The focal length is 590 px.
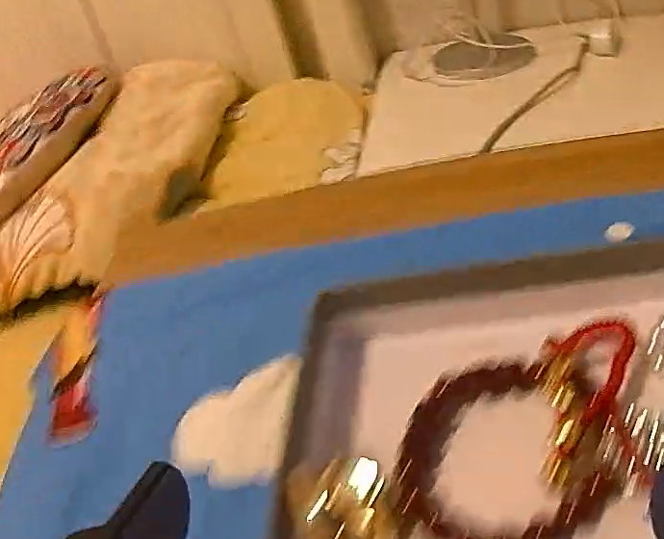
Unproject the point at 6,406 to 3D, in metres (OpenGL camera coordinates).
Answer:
(-0.381, -0.148, -0.598)

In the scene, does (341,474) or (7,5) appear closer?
(341,474)

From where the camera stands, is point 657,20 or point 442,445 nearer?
point 442,445

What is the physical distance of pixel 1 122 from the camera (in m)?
0.90

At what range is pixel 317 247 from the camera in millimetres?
312

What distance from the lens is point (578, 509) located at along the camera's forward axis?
16.1 centimetres

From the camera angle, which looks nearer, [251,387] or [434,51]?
[251,387]

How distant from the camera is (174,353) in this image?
0.950ft

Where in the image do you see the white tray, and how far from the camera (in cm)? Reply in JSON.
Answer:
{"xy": [325, 443], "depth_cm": 21.1}

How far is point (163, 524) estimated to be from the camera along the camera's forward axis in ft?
0.32

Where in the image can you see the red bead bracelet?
[486, 457]

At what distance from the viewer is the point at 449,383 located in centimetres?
21.0

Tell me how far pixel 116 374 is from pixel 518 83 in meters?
0.63

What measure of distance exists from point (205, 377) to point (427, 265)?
116 millimetres

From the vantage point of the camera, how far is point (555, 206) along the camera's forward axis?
27.7 cm

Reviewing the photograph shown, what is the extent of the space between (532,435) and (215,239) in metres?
0.23

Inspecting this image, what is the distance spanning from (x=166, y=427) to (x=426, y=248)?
0.485ft

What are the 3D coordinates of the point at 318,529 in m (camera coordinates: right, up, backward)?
(-0.006, -0.084, -0.180)

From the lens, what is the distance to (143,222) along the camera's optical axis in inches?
27.73
